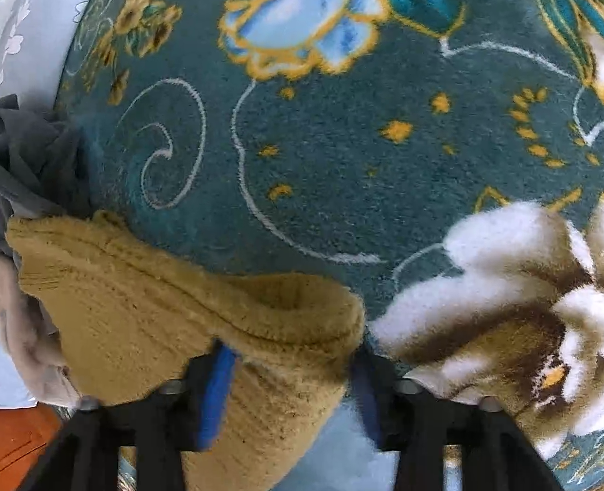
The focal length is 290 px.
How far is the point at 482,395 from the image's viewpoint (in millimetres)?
99

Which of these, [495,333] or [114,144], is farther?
[114,144]

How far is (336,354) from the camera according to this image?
0.102 m

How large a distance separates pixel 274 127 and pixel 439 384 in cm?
13.3

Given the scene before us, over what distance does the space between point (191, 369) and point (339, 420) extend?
93mm

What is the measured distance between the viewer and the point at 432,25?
8.0 centimetres

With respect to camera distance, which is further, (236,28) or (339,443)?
(339,443)

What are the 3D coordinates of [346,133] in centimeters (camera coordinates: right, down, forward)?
(1.8, -4.3, 10.5)

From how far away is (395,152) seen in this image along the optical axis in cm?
9.9

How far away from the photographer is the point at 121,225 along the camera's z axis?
175 millimetres

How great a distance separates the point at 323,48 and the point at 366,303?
0.108 meters

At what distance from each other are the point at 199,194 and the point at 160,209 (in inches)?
1.39

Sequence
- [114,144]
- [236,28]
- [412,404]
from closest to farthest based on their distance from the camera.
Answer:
[412,404] → [236,28] → [114,144]

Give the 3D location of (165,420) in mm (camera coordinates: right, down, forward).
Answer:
(-35, 45, 59)

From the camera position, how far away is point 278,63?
0.359 feet

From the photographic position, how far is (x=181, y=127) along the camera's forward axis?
13.8 cm

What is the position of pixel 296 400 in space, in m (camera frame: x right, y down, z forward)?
(-0.002, 0.065, 0.110)

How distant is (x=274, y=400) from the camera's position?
0.112 metres

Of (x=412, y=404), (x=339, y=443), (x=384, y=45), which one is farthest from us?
(x=339, y=443)

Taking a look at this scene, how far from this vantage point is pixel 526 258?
3.35 inches

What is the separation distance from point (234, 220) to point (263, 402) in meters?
0.085

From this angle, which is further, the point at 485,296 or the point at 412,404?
the point at 485,296
